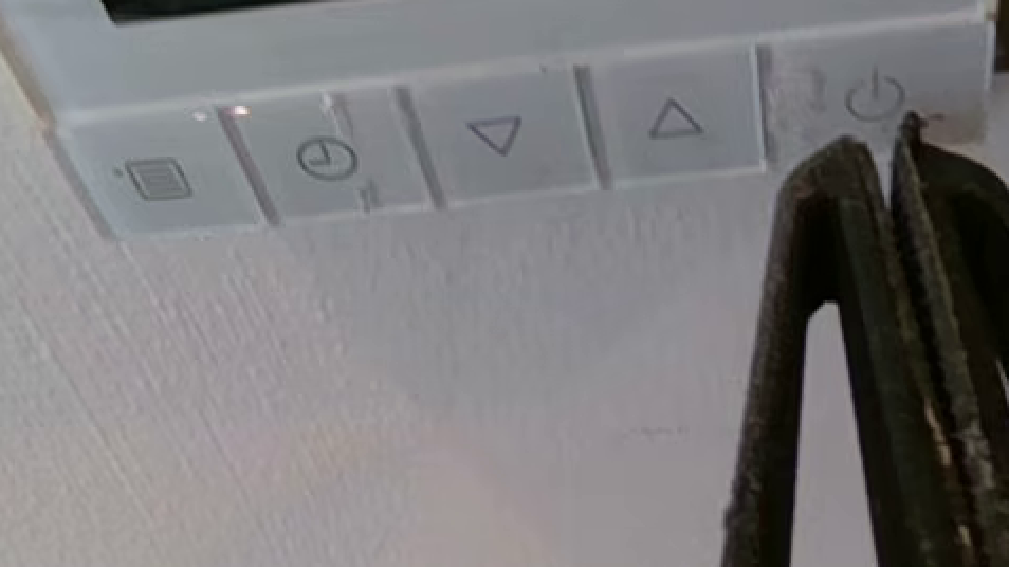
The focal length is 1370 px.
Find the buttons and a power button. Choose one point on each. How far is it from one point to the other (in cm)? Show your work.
Buttons: pixel (525, 136), depth ≈ 12.5 cm
Power button: pixel (876, 98), depth ≈ 12.2 cm
Difference in the image plane ≈ 3.2 cm
Depth difference = 12.5 - 12.2 = 0.3 cm
Straight-line distance = sqrt(difference in the image plane^2 + depth difference^2) = sqrt(3.2^2 + 0.3^2) = 3.2 cm
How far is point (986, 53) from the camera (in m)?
0.121
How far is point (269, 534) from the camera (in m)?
0.193
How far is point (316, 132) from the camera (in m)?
0.124
